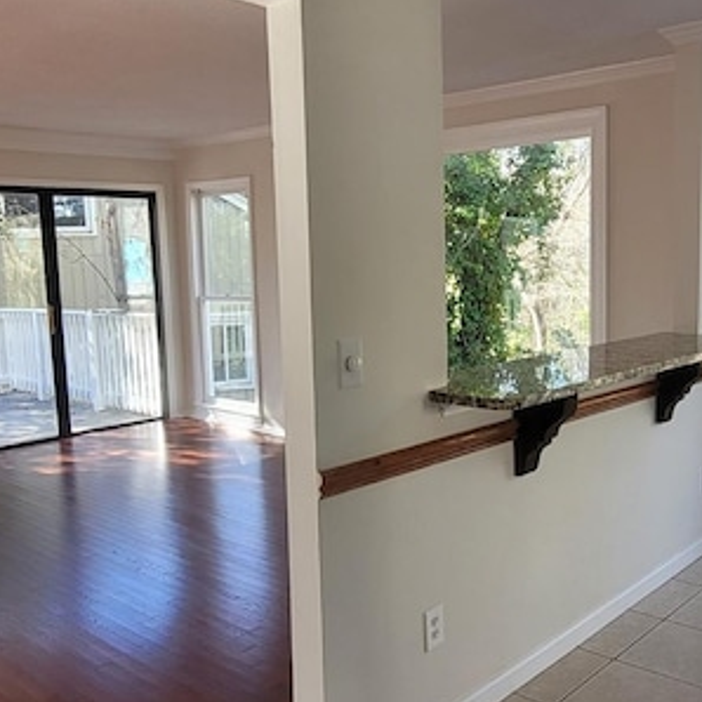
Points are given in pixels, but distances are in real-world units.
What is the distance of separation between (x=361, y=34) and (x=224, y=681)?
217 centimetres

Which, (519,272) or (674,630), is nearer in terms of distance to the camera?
(674,630)

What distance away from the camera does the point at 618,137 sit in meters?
4.41

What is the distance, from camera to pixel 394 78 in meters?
2.22

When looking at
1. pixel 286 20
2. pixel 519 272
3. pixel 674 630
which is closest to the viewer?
pixel 286 20

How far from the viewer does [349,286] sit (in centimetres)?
214

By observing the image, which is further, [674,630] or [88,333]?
[88,333]

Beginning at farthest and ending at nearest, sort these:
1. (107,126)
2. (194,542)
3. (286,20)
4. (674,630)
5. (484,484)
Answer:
(107,126) → (194,542) → (674,630) → (484,484) → (286,20)

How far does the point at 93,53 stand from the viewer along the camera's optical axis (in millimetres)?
4007

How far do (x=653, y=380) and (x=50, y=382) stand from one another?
517 cm

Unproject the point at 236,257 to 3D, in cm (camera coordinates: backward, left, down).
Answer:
(-720, 95, -79)

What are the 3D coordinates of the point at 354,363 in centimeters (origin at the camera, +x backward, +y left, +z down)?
(-217, -2, 3)

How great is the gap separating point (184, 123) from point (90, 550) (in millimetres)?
3292

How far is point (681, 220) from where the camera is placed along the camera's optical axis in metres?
3.74

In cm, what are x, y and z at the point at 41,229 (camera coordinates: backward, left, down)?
(-681, 243, -96)

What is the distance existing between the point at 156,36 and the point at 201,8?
52cm

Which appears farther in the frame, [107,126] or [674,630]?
[107,126]

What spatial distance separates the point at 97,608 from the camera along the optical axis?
3.60 meters

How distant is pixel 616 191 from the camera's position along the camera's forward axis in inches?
175

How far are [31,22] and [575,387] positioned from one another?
2635 millimetres

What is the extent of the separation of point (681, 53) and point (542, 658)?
2.68 m

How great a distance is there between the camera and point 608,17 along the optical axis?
11.2 ft

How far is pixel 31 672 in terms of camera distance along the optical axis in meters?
3.06
